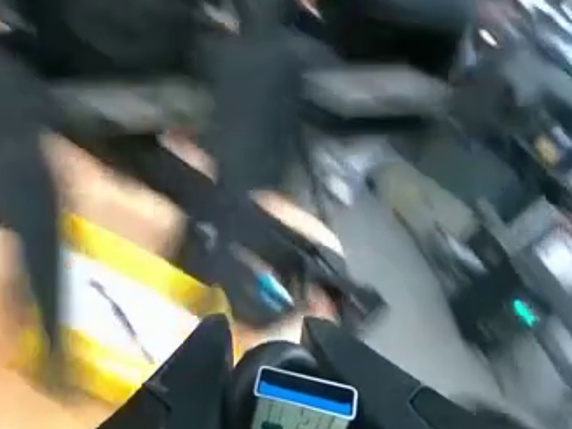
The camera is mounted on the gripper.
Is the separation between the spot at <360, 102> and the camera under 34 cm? yes
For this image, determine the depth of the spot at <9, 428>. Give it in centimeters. 30.6 cm
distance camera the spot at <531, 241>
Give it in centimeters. 379.4 cm
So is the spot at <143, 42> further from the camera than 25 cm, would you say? no
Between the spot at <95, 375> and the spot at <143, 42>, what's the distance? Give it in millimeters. 257 mm
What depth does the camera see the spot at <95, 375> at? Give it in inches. 13.6 in
